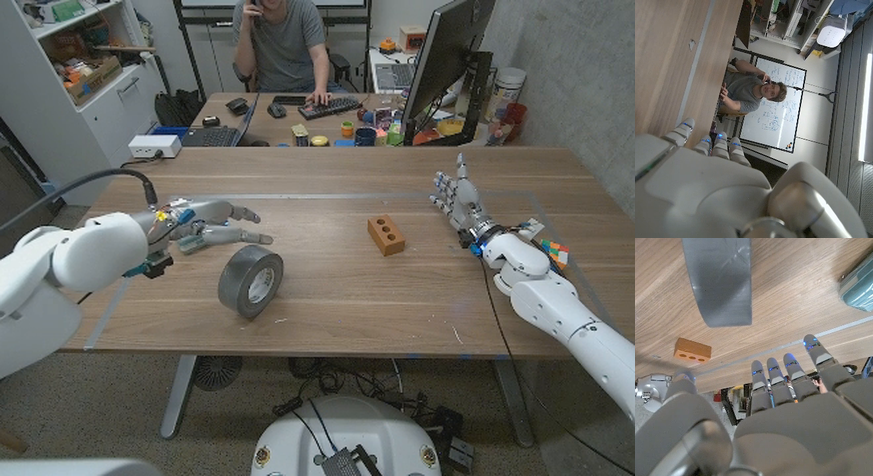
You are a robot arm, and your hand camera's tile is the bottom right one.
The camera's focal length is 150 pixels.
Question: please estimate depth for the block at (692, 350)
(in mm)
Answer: 439

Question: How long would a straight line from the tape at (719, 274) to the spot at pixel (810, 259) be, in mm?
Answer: 200

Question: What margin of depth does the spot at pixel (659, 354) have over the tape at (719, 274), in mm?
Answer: 381

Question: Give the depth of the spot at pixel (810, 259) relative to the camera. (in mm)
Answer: 263

